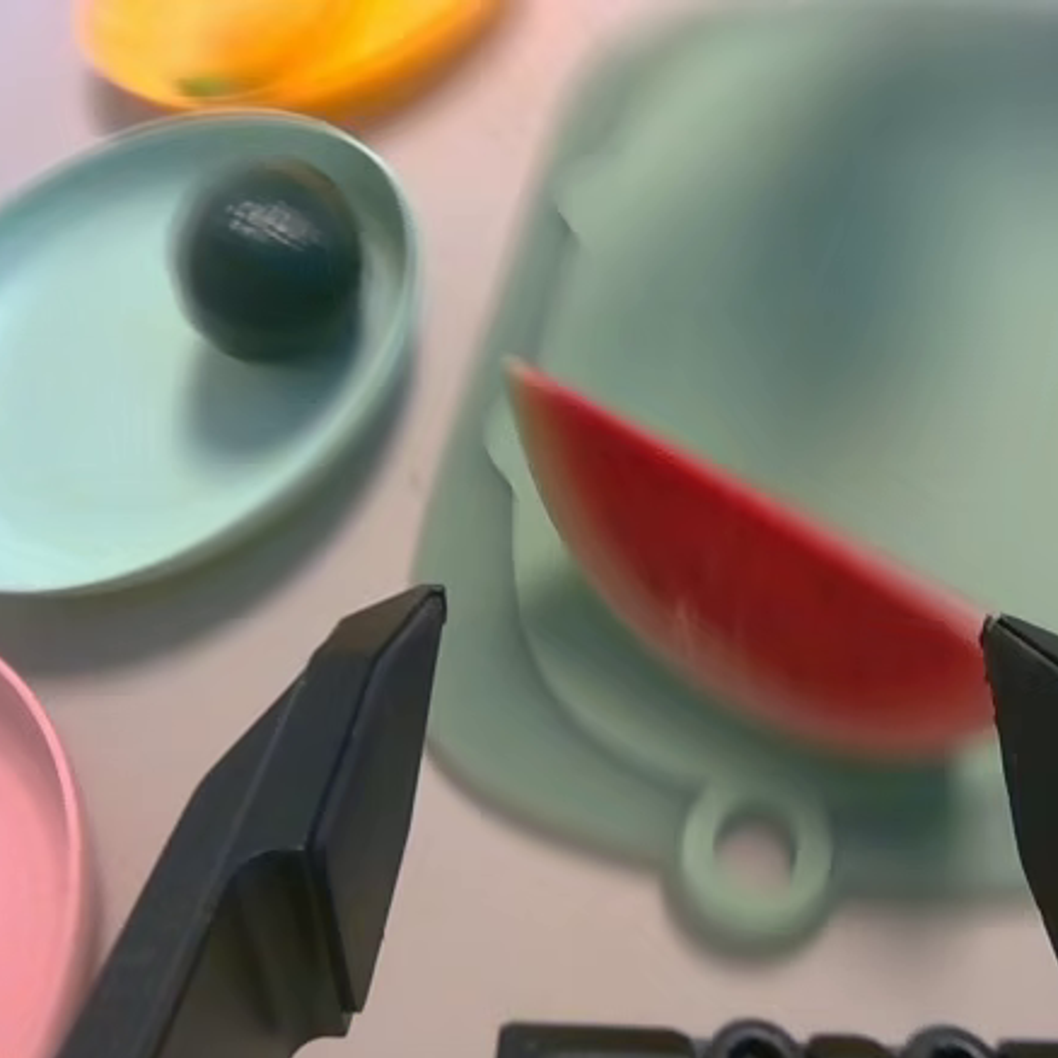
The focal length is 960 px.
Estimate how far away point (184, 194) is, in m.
0.352
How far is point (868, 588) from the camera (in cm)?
17.6
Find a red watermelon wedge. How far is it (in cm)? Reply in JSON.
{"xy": [824, 641], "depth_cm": 18.8}
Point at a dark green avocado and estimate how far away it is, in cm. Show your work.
Location: (266, 242)
Endpoints: (252, 164), (284, 355)
Span in the image = sqrt((284 - 252)^2 + (355 - 164)^2) = 194 px
Physical span ≈ 5.8 cm
Depth = focal length * physical span / span in the image = 960 * 5.8 / 194 = 28.7 cm
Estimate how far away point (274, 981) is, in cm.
8.2
